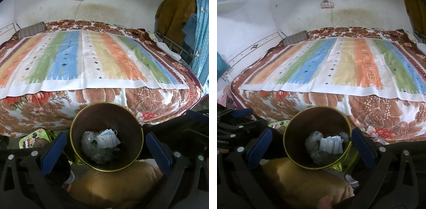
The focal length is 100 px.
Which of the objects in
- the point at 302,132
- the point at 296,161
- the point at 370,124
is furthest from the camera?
the point at 302,132

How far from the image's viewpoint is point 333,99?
0.372 m

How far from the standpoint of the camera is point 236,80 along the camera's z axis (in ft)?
2.257

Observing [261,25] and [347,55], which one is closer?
[347,55]

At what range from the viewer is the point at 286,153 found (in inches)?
11.43

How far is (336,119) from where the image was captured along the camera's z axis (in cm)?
41.2

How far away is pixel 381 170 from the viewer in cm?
4.9

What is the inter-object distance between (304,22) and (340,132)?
5.107ft

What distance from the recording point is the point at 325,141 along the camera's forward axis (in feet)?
1.458

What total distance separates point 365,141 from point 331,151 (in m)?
0.381

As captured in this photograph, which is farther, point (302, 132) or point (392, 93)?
point (302, 132)

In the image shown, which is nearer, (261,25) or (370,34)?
(370,34)

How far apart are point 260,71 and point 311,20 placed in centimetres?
108.9

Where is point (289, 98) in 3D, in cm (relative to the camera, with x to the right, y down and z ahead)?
(-15.2, -2.7, 44.7)

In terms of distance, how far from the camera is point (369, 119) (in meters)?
0.341

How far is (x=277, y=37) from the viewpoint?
1.259 meters

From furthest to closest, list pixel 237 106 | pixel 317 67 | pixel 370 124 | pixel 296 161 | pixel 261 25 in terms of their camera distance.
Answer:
pixel 261 25 > pixel 237 106 > pixel 317 67 > pixel 370 124 > pixel 296 161

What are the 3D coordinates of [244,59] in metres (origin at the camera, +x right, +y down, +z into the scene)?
(-0.967, -0.578, 0.869)

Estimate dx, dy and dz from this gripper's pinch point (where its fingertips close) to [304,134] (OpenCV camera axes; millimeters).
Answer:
(-70, 116, 335)

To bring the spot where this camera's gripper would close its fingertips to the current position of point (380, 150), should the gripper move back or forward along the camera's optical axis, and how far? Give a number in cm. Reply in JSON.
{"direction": "back", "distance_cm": 5.8}

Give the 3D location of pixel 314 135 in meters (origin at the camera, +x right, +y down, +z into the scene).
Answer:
(-0.033, 0.156, 0.485)

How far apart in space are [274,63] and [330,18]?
1015 millimetres

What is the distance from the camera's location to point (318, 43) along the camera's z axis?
86.8cm

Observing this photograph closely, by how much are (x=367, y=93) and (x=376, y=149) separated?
291mm

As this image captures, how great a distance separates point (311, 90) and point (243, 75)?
83.9 centimetres

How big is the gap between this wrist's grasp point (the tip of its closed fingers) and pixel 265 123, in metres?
0.080

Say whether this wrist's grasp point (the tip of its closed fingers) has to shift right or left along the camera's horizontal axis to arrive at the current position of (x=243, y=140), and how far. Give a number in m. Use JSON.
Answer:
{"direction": "left", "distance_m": 0.089}
